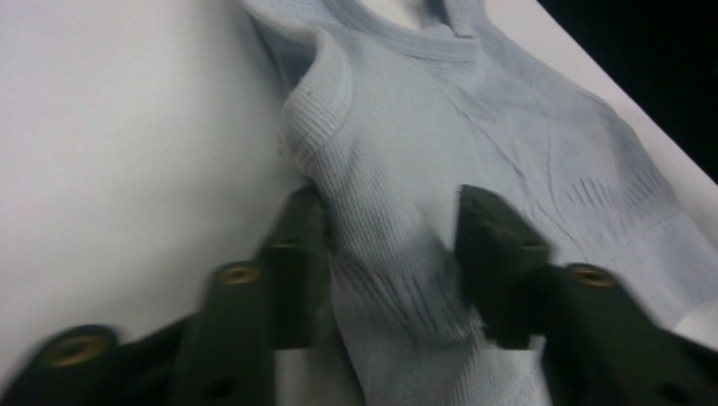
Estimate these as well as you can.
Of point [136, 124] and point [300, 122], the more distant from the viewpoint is point [136, 124].
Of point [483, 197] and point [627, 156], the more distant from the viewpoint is point [627, 156].
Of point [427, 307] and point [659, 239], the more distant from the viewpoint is point [659, 239].
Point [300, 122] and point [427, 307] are 6.4 cm apart.
